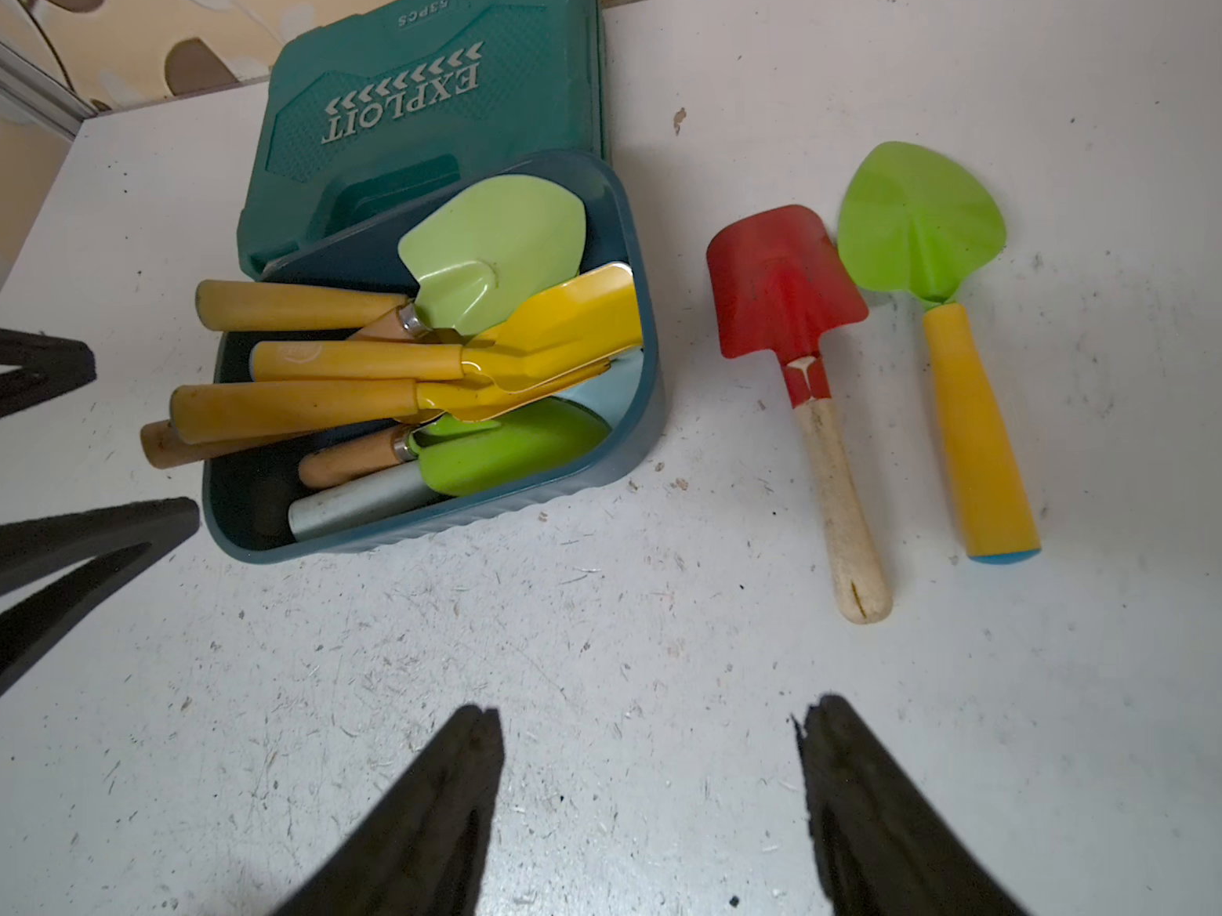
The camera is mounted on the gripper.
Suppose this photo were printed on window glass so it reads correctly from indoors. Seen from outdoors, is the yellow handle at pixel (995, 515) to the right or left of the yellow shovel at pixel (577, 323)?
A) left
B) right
A)
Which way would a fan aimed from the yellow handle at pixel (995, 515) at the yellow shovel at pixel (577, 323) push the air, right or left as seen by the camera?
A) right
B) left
B)
